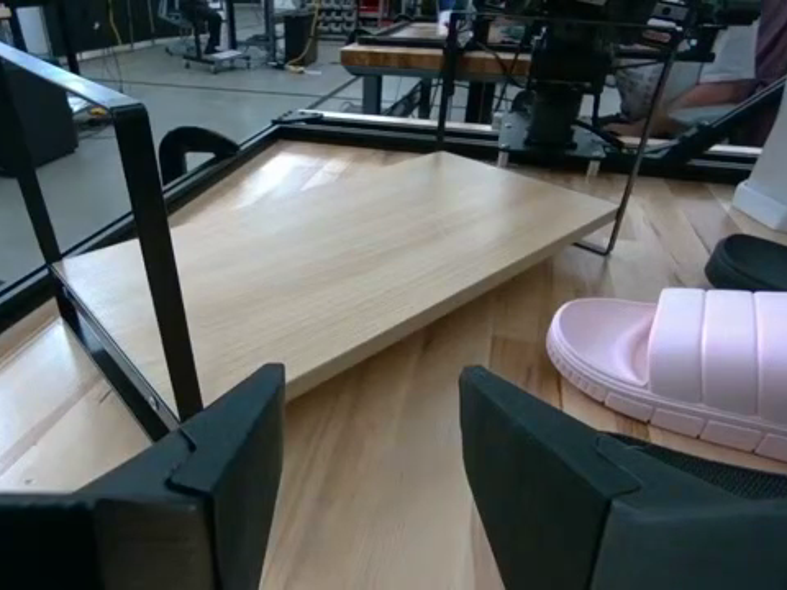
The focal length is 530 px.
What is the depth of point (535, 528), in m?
0.07
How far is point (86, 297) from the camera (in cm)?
32.6
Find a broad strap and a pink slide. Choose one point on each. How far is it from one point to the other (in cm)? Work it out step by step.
Broad strap: pixel (733, 338), depth ≈ 26.7 cm
Pink slide: pixel (712, 363), depth ≈ 26.8 cm
Gap across the image ≈ 1.6 cm
Depth gap = 26.8 - 26.7 = 0.1 cm
Straight-line distance = √(gap across the image² + depth gap²) = √(1.6² + 0.1²) = 1.6 cm
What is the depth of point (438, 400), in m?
0.31
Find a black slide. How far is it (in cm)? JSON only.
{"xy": [751, 264], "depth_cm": 39.6}
